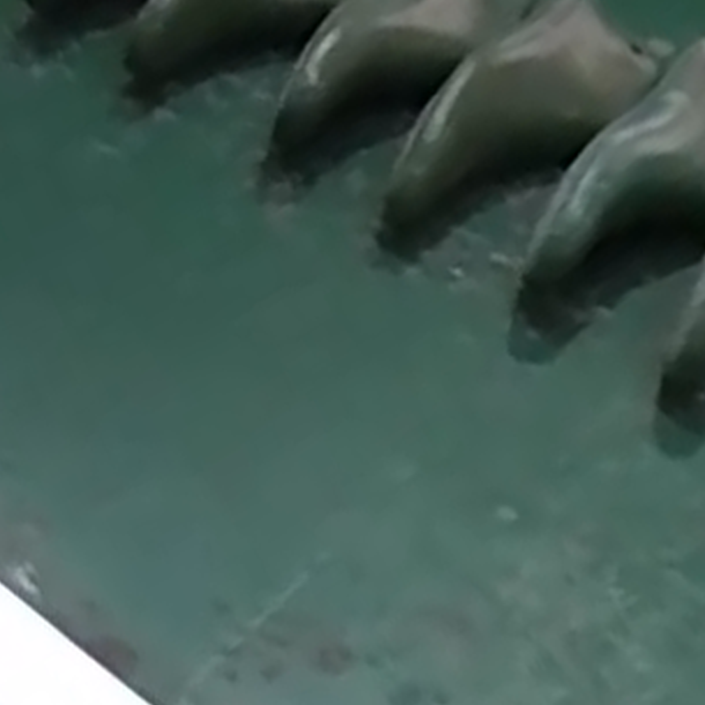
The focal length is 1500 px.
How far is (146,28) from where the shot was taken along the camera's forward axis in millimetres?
873

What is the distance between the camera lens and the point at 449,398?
29.50 inches

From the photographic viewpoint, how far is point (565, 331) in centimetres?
78.4

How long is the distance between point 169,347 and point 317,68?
186mm

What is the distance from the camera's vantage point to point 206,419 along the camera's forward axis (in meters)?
0.738

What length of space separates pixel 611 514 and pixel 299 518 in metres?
0.145

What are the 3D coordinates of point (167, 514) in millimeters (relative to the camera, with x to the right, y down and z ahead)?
(-86, 75, 705)

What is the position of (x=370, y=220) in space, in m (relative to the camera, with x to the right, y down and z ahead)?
(0.010, -0.074, 0.840)

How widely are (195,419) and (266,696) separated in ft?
0.493

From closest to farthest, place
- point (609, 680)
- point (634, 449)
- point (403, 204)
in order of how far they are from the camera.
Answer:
point (609, 680) → point (634, 449) → point (403, 204)

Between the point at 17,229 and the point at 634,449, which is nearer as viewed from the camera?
the point at 634,449

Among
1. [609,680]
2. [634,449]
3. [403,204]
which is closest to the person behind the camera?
[609,680]

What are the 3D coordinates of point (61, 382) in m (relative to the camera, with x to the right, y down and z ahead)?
(-0.147, 0.015, 0.757)

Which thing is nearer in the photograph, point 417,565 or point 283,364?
point 417,565

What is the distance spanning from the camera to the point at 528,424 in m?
0.742

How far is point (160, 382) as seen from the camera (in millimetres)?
753

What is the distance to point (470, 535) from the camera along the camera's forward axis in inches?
27.31

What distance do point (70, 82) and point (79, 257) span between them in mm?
145

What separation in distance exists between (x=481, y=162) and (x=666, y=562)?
249 millimetres

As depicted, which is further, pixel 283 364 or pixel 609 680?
pixel 283 364

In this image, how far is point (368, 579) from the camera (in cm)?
67.8

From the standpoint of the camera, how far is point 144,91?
0.890 metres

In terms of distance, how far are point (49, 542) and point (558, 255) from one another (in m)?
0.287
